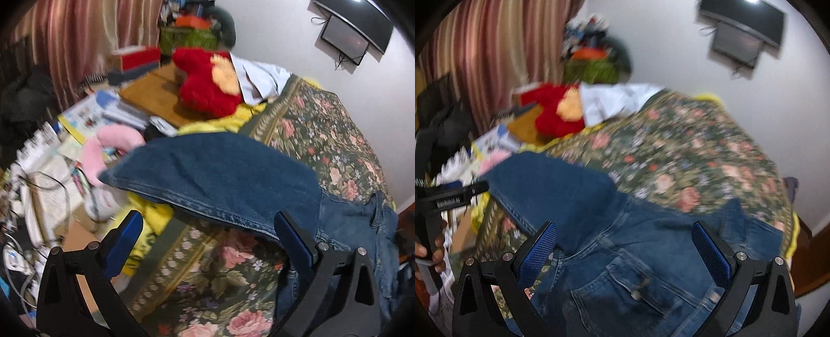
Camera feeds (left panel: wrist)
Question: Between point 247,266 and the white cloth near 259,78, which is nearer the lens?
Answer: point 247,266

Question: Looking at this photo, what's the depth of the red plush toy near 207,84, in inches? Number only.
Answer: 14.5

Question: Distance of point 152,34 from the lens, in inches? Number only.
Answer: 40.4

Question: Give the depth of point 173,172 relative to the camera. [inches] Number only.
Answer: 7.5

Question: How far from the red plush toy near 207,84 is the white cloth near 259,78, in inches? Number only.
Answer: 9.4

